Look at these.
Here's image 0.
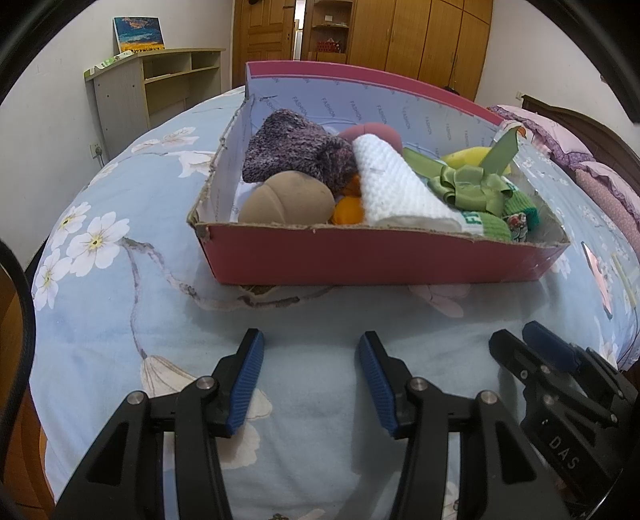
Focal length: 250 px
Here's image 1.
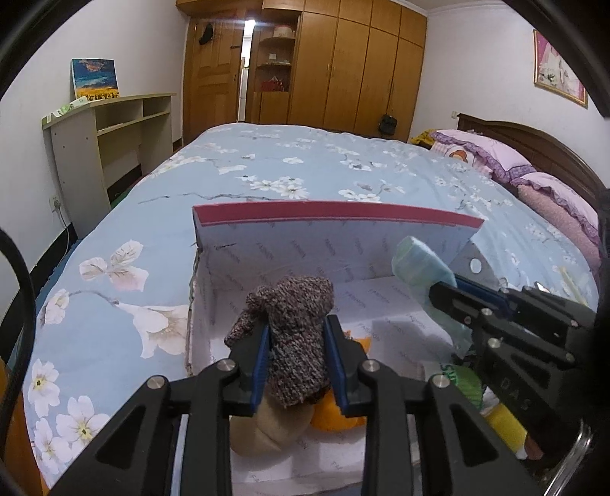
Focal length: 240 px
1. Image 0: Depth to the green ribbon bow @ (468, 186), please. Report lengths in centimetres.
About 14.7 centimetres.
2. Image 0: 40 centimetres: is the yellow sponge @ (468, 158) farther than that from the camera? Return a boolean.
False
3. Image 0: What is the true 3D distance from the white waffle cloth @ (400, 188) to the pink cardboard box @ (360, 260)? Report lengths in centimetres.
About 4.1 centimetres.
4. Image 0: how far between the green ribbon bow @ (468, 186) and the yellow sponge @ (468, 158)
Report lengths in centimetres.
About 4.3 centimetres.
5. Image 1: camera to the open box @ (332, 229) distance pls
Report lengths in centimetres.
About 17.5 centimetres.
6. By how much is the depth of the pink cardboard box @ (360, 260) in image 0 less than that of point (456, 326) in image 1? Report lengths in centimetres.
2.8 centimetres.
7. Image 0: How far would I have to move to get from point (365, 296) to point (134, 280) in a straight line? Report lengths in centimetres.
About 13.6 centimetres.
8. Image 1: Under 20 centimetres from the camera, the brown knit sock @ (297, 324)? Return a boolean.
True
